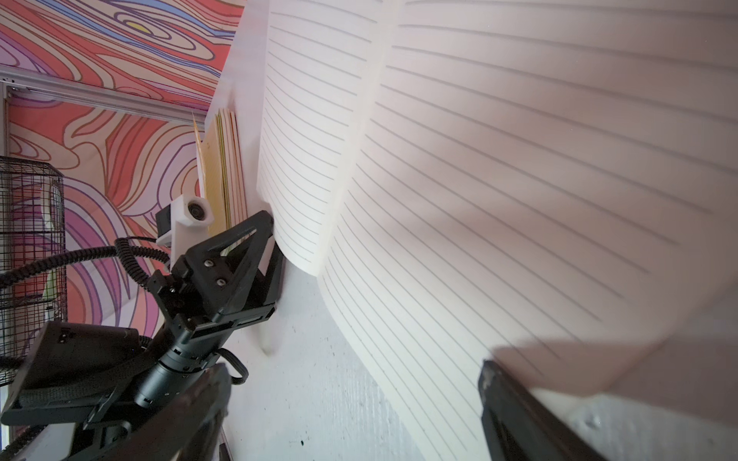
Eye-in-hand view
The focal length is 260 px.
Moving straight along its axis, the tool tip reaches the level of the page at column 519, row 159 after 2.6 centimetres.
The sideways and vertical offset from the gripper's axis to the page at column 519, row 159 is 5.4 centimetres right and 6.9 centimetres up.
